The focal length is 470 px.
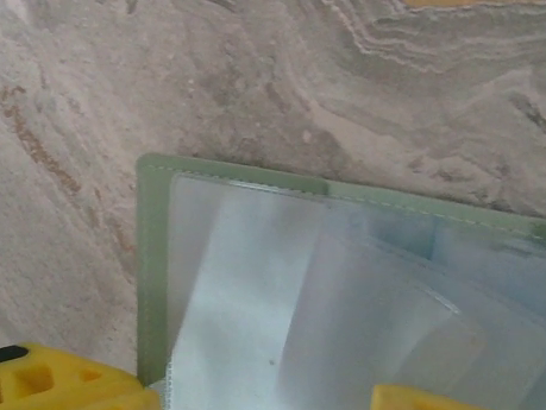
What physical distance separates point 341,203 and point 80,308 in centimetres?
12.8

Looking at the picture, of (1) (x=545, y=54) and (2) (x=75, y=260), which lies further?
(2) (x=75, y=260)

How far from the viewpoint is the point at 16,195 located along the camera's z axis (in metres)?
0.201

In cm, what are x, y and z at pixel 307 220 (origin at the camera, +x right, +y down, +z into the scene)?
(0.8, 0.4, 11.3)

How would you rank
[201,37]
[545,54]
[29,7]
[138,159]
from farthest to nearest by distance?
[29,7]
[138,159]
[201,37]
[545,54]

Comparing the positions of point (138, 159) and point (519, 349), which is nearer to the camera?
point (519, 349)

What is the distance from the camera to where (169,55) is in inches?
5.41

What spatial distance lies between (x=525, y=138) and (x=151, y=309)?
0.118 meters

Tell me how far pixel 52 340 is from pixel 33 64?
0.117 m

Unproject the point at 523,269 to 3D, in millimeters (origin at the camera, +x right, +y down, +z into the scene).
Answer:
(48, 12, 89)

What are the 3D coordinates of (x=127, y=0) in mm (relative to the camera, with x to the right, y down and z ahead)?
(-45, -63, 144)

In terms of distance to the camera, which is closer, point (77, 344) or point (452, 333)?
point (452, 333)

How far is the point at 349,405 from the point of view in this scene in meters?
0.106

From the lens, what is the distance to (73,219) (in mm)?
178

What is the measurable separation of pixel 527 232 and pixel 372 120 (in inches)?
1.53

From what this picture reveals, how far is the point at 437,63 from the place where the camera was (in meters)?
0.096

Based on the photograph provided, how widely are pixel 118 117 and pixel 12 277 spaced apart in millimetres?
114

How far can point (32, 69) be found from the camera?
0.590 feet

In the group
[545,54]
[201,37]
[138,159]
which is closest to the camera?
[545,54]

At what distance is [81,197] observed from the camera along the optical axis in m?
0.173

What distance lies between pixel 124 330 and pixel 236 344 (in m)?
0.060

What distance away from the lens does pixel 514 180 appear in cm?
9.0

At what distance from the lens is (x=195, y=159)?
13.7 cm
